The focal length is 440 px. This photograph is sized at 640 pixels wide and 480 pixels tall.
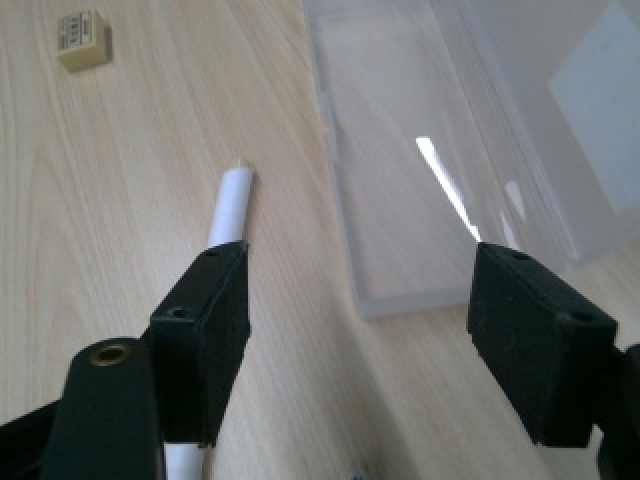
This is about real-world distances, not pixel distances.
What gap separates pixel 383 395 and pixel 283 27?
0.639 feet

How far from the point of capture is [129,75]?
23.0cm

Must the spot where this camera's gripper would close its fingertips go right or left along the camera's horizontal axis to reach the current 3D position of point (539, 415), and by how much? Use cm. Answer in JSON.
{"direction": "right", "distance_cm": 3.0}

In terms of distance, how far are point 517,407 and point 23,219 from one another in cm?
20.9

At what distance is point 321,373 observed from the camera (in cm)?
15.3

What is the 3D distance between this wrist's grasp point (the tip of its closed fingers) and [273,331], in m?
0.062

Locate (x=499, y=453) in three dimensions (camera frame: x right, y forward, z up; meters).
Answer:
(0.057, 0.137, -0.067)

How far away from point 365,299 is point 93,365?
0.112m

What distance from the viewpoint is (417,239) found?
6.78 inches

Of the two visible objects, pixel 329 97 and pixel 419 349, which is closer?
pixel 419 349

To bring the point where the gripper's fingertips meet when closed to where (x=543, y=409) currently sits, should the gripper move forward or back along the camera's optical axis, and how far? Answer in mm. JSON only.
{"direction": "back", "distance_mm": 38}

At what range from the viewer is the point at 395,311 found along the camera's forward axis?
0.525ft

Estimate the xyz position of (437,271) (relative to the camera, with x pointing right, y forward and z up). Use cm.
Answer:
(4.4, 16.6, -1.2)

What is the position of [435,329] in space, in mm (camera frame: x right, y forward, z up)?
(41, 156, -32)

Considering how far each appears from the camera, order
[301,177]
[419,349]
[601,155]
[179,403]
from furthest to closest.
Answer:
[301,177]
[419,349]
[601,155]
[179,403]

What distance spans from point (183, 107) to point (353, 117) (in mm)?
85

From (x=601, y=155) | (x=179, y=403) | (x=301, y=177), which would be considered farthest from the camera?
(x=301, y=177)

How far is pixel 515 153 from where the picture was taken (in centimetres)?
18.5

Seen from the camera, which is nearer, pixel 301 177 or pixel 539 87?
pixel 539 87

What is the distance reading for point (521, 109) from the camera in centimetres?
16.8

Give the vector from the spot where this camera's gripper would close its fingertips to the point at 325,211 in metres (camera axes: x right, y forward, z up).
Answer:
(-0.006, 0.069, 0.019)

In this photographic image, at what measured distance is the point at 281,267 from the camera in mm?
173

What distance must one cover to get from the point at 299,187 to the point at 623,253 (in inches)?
5.06

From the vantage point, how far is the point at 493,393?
0.145m

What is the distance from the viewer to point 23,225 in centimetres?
19.3

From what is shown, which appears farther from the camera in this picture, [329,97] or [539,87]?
[329,97]

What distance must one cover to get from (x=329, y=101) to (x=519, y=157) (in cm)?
8.9
